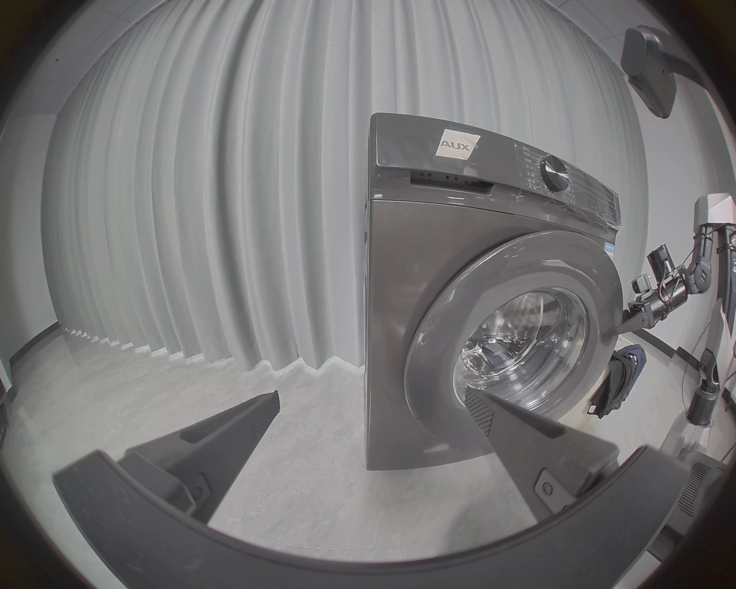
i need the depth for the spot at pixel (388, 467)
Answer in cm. 46.3
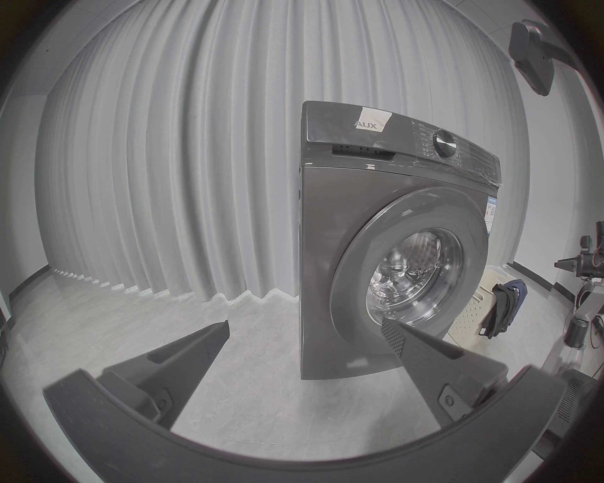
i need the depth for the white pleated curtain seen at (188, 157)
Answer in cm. 68.5
